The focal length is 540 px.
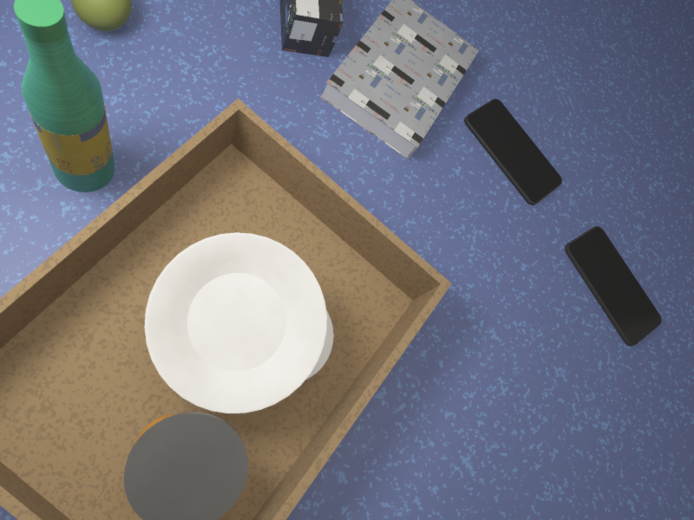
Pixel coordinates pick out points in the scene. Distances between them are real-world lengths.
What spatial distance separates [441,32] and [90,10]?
44.2 centimetres

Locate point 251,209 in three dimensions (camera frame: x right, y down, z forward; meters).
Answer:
(-0.109, -0.058, 0.616)

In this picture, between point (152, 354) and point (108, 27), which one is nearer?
point (152, 354)

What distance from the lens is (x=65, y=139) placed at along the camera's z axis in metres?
0.47

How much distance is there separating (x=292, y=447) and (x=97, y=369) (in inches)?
8.03

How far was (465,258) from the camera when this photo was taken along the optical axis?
0.69 meters

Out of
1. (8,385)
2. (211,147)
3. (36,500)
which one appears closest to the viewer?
(36,500)

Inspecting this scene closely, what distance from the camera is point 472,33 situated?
817 mm

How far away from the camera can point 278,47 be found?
2.301 feet

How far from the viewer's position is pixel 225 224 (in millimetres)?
602

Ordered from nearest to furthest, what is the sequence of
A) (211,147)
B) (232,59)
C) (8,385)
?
(8,385), (211,147), (232,59)

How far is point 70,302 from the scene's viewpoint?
1.735ft

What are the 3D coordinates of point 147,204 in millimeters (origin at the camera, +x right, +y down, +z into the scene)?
(-201, -56, 549)

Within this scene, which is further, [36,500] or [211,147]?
[211,147]

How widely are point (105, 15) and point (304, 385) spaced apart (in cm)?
45.7

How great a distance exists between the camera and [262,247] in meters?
0.51

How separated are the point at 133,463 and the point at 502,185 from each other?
558 millimetres

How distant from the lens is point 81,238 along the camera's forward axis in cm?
48.1

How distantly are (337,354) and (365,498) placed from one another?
0.15 m

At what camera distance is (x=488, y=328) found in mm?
666

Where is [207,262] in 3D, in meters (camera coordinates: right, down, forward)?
(-0.128, 0.002, 0.501)

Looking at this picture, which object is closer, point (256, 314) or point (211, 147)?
point (256, 314)

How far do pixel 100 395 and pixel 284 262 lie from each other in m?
0.21
